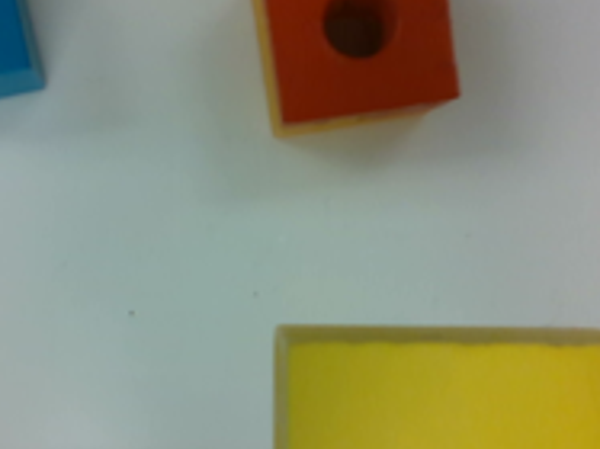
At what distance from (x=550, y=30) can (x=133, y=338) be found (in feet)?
0.435

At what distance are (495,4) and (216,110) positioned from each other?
0.076 meters

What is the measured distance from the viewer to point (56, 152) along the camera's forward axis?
0.248m

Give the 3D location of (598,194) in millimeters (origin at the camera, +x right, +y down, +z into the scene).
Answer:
(76, -8, 263)

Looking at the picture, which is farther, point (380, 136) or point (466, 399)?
point (380, 136)

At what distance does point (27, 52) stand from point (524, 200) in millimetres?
130

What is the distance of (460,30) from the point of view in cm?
25.8

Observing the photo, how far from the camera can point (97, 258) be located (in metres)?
0.249

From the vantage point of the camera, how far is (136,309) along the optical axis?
0.251 metres

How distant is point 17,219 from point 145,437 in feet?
0.215

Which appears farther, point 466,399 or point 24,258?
point 24,258

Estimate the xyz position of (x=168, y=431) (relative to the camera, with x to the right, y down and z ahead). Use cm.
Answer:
(-3.4, 5.4, 25.2)

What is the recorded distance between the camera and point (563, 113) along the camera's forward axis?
261 millimetres

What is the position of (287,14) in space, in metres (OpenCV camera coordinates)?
(-0.003, -0.047, 0.223)

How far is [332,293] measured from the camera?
0.840 feet

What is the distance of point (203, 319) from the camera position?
0.253 meters

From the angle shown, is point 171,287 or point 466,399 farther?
point 171,287

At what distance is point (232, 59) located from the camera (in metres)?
0.252

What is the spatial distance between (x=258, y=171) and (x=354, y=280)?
38mm

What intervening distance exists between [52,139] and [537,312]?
0.436ft

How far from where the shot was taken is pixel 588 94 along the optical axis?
0.262 metres
